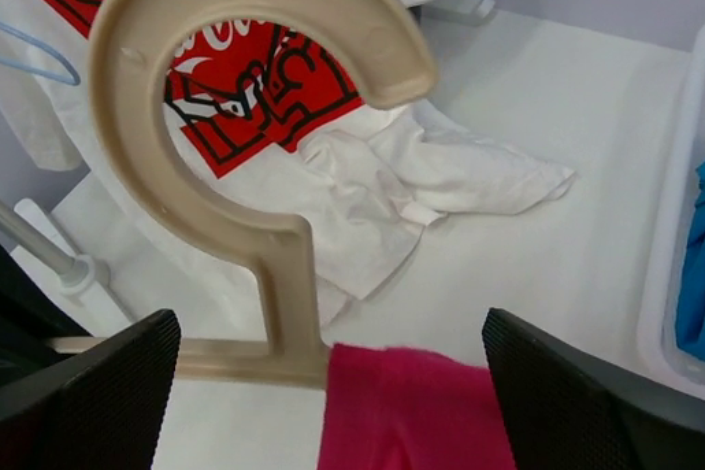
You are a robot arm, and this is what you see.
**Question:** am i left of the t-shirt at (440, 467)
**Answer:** Yes.

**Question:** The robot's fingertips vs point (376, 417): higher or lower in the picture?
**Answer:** Higher.

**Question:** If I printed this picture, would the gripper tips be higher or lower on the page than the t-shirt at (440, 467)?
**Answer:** Higher.

